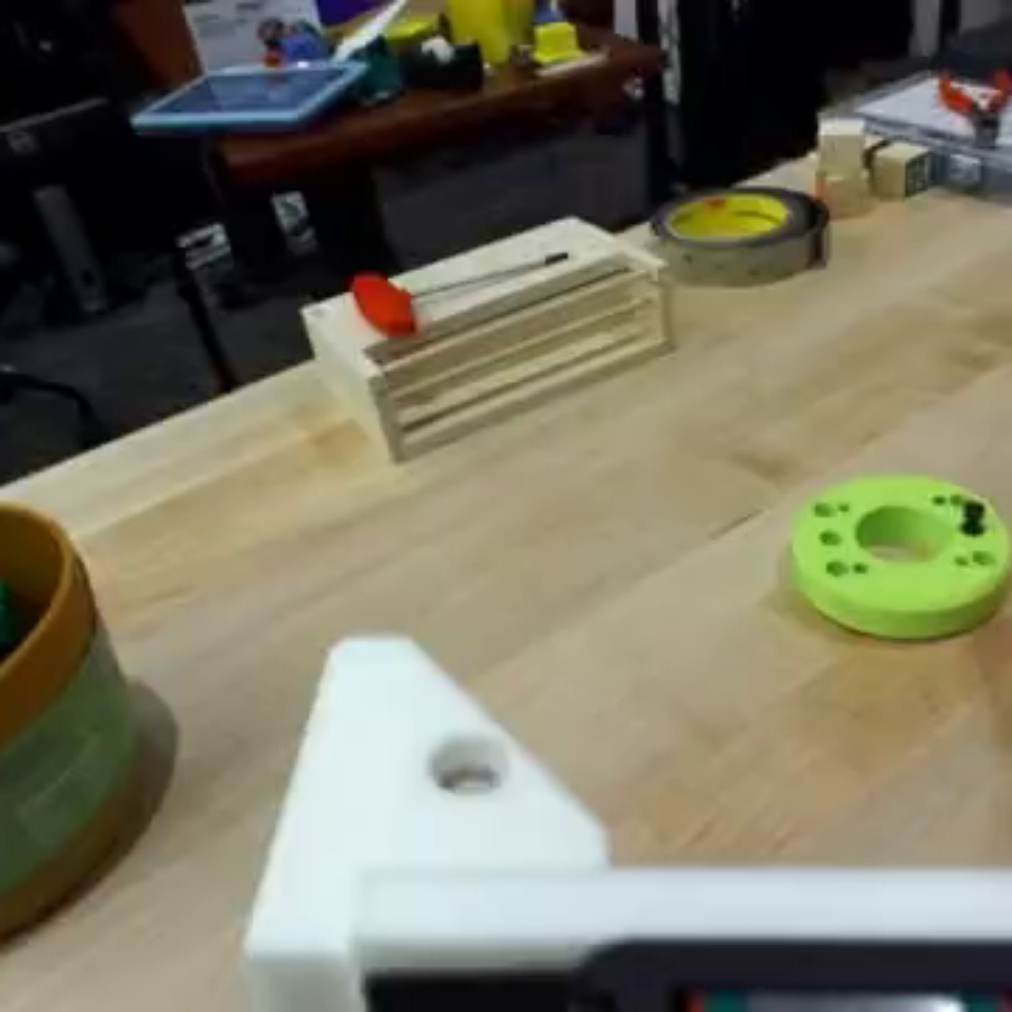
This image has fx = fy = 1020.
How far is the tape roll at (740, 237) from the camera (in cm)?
65.6
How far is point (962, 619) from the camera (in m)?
0.39
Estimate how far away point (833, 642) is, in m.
0.40
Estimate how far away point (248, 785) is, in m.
0.38
